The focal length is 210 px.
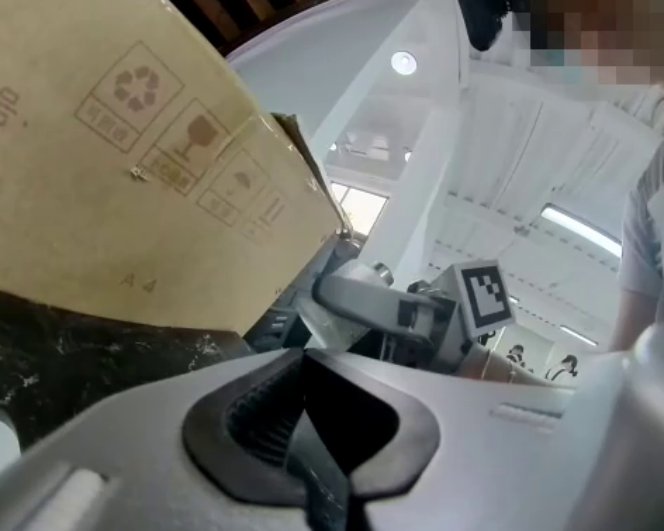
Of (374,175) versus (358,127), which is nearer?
(358,127)

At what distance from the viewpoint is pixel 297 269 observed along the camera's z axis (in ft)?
1.226

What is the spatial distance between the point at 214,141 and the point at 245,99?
4.8 centimetres

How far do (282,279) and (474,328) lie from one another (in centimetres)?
28.4

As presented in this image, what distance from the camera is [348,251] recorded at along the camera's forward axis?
5.034 feet

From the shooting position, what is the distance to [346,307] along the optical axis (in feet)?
0.521

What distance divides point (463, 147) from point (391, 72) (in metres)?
2.808

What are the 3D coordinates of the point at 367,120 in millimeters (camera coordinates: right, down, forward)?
(1013, -3686, 4757)

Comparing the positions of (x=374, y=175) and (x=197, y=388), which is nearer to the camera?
(x=197, y=388)

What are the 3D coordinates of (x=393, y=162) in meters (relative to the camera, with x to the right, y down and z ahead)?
(1.760, -2.820, 5.480)

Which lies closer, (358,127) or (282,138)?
(282,138)

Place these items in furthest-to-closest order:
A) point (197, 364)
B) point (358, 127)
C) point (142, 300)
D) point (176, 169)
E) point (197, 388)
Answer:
point (358, 127)
point (197, 364)
point (142, 300)
point (176, 169)
point (197, 388)

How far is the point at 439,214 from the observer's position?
3152 millimetres

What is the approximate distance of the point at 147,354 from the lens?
159 millimetres

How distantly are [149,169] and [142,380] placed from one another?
181mm

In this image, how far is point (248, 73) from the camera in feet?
3.040

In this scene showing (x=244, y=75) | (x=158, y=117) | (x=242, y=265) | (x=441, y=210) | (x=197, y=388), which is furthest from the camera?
(x=441, y=210)

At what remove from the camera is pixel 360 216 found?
19.596 feet

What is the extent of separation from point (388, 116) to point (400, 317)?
5526mm

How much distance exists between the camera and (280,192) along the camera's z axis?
0.777 feet

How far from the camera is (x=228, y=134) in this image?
15.3 cm

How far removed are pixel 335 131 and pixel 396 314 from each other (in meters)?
0.653

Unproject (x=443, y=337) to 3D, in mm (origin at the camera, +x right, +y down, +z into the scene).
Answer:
(91, 59, 164)
